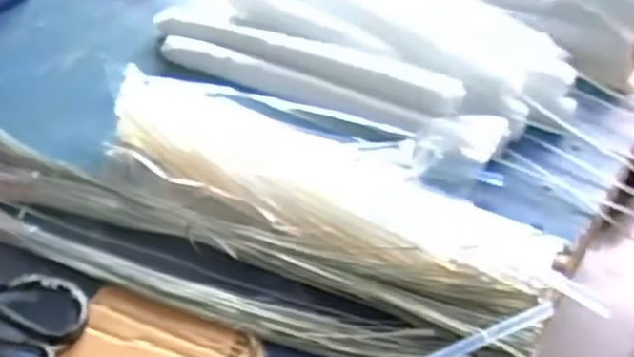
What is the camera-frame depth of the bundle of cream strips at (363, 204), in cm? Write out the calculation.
Edge pixels: (115, 111), (599, 300)
Actual span parallel to the image plane ~ 40.7 cm
Span in pixels = sqrt((599 - 115)**2 + (300 - 111)**2) = 520 px
Focal length ~ 720 px
Depth = focal length * actual span / span in pixels = 720 * 40.7 / 520 = 56.4 cm
